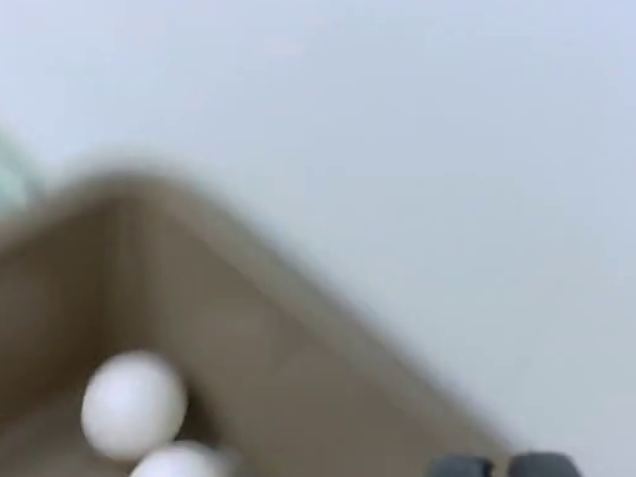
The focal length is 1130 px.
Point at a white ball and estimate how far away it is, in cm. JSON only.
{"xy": [136, 398], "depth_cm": 40.2}
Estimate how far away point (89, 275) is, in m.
0.412
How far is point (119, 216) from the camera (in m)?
0.395
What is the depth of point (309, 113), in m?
0.349
